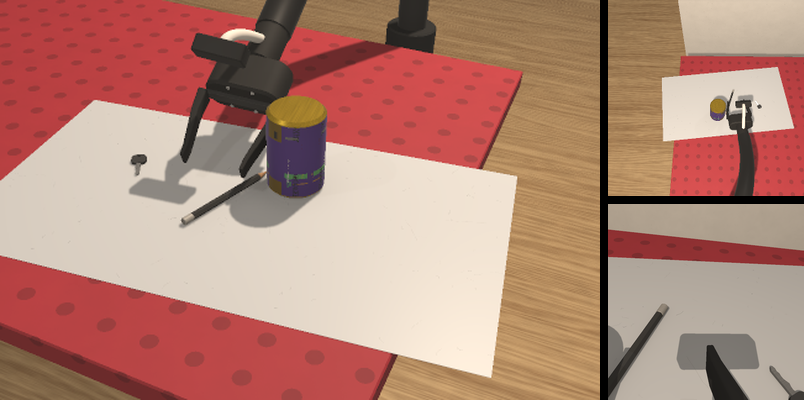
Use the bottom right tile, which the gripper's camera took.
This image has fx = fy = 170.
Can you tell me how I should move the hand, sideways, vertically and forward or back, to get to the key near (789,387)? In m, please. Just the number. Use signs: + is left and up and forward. (-0.11, -0.04, 0.01)
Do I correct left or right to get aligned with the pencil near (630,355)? left
